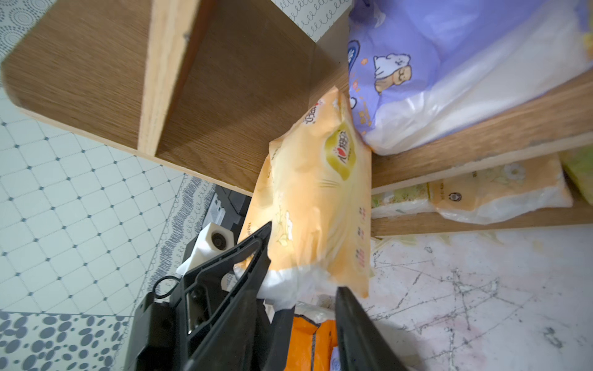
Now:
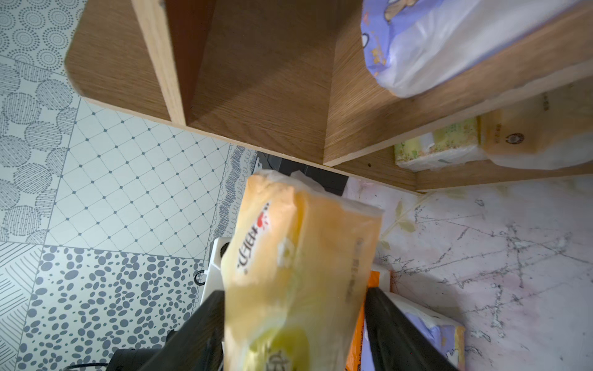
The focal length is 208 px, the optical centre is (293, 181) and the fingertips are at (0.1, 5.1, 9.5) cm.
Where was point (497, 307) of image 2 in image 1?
[452, 351]
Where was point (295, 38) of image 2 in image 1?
[274, 87]
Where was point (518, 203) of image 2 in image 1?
[458, 251]
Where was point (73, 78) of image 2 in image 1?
[10, 83]
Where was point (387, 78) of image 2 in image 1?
[374, 137]
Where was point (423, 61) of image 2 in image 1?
[413, 130]
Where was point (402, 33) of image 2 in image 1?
[389, 104]
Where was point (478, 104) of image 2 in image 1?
[446, 169]
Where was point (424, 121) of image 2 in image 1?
[400, 178]
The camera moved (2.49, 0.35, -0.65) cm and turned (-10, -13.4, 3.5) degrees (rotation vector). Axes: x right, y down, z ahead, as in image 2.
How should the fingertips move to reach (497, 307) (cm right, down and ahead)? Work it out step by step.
Match in image 1: (452, 351)
Lens distortion: small
Corrected for the turn = (452, 351) rotated by (10, 13.4, -3.5) degrees = (529, 316)
Shift in x = 529 − 497 = 32 px
Pixels from centre = 529 − 293 = 236 px
Depth = (focal length × move right − pixels from centre × move ahead) / shift = (208 × 2.49 − 236 × (-0.65)) / 32 = (517.92 − (-153.4)) / 32 = 671.32 / 32 = 21.0 cm
Right of the camera ≈ 20.7 cm
Down from the camera ≈ 11.9 cm
From the fingertips = (right, down, depth) − fingertips = (20.7, 11.9, 21.0) − (0.1, 5.1, 9.5) = (20.6, 6.8, 11.5) cm
Would closing now pinch that exact spot? no
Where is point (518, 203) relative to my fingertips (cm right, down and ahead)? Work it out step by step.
Match in image 1: (458, 251)
Lens distortion: small
Corrected for the turn = (458, 251) rotated by (10, 13.4, -3.5) degrees = (550, 211)
Shift in x = 550 − 518 = 32 px
Pixels from centre = 550 − 293 = 257 px
Depth = (focal length × move right − pixels from centre × move ahead) / shift = (208 × 2.49 − 257 × (-0.65)) / 32 = (517.92 − (-167.05)) / 32 = 684.97 / 32 = 21.4 cm
Right of the camera ≈ 23.3 cm
Down from the camera ≈ 2.2 cm
From the fingertips = (right, down, depth) − fingertips = (23.3, 2.2, 21.4) − (0.1, 5.1, 9.5) = (23.2, -2.9, 11.9) cm
Would closing now pinch that exact spot? no
